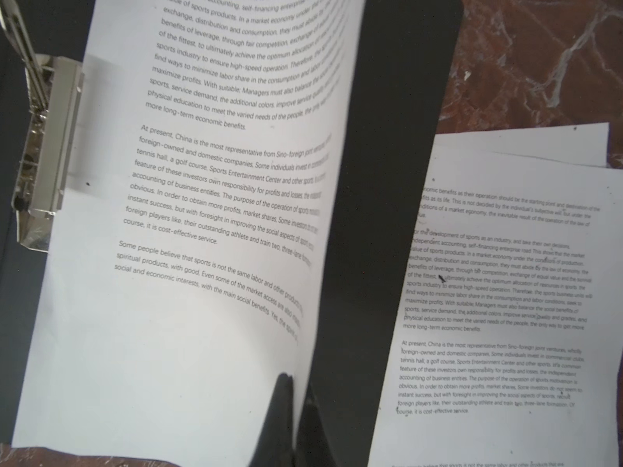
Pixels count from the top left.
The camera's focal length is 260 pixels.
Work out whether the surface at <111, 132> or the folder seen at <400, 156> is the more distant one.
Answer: The folder seen at <400, 156>
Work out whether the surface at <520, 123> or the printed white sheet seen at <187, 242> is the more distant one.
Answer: The surface at <520, 123>
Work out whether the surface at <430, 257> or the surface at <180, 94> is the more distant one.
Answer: The surface at <430, 257>
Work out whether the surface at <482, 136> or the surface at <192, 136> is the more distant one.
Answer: The surface at <482, 136>
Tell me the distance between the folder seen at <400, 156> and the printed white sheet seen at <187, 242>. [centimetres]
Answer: 14.4 centimetres
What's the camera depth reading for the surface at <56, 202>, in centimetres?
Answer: 11.9 centimetres
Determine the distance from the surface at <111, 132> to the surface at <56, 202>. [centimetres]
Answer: 4.5 centimetres
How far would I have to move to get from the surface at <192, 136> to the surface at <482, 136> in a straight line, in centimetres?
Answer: 19.3 centimetres
